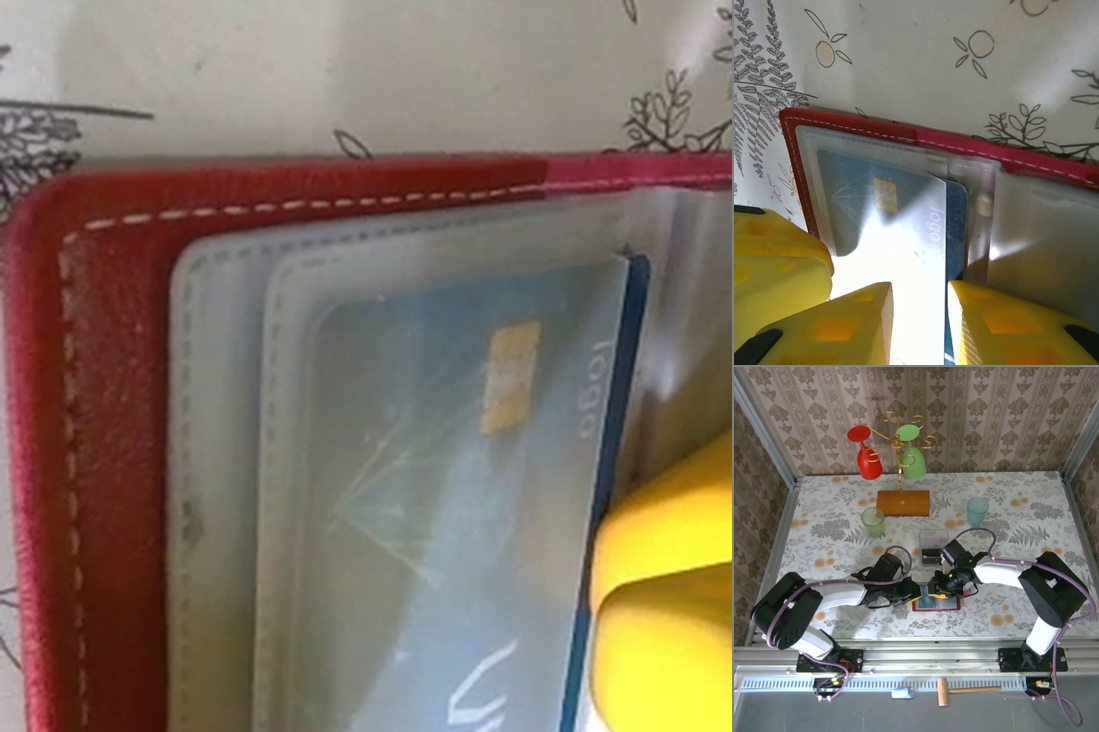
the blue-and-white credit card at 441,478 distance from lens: 10.6 cm
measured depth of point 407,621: 10.9 cm
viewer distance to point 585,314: 11.7 cm
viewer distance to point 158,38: 7.7 cm
